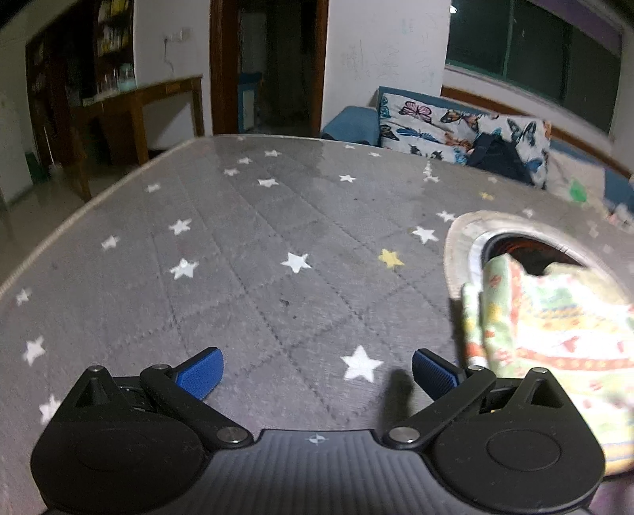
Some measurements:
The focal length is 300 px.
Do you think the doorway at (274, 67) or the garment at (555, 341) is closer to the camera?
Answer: the garment
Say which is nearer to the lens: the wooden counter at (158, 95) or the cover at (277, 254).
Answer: the cover
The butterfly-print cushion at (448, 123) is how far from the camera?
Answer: around 141.7 cm
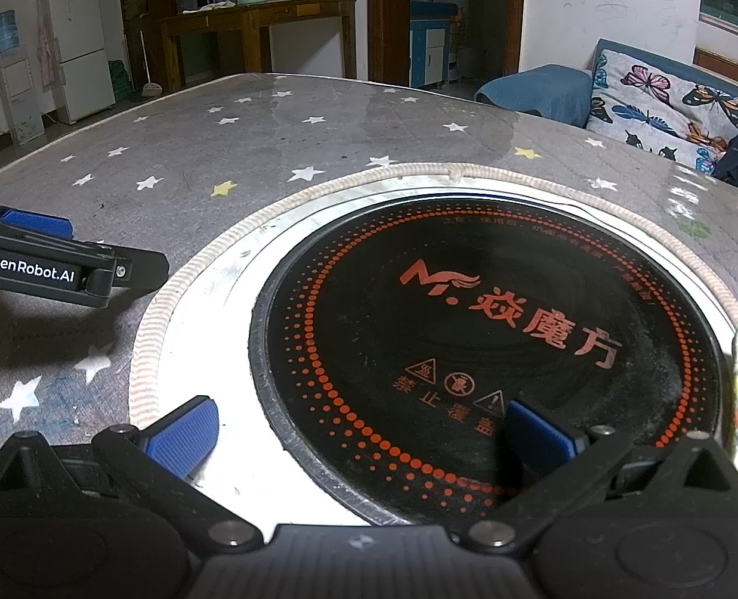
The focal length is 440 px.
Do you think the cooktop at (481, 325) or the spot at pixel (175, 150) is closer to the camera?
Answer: the cooktop at (481, 325)
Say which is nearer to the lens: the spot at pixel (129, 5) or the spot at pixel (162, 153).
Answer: the spot at pixel (162, 153)
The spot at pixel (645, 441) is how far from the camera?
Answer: around 14.7 cm
